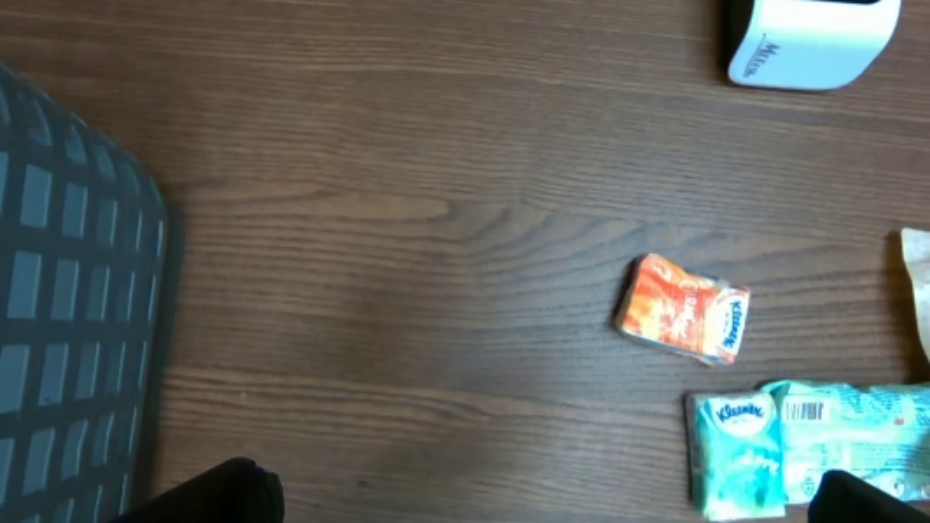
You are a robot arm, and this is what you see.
Operator: how far from the teal packet at (731, 420) are the gripper tips right now
Answer in a sentence.
Robot: The teal packet at (731, 420) lies roughly 28.0 cm from the fingertips.
Operator: relative position of the grey gridded bin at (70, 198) wrt fingertips in gripper coords
Answer in a sentence.
Robot: To touch the grey gridded bin, the robot must shift its gripper 20.0 cm left, 0.4 cm up and 16.1 cm forward.
Operator: How far do the fingertips need to slide left or right to match up with the white scanner? Answer in a sentence.
Robot: Relative to the jaws, the side-to-side position of the white scanner is 16.1 cm right.
Operator: The white scanner — how far ahead of the fingertips along the approach axis? Answer in a sentence.
Robot: Moving straight along its axis, the tool tip reaches the level of the white scanner after 30.1 cm.
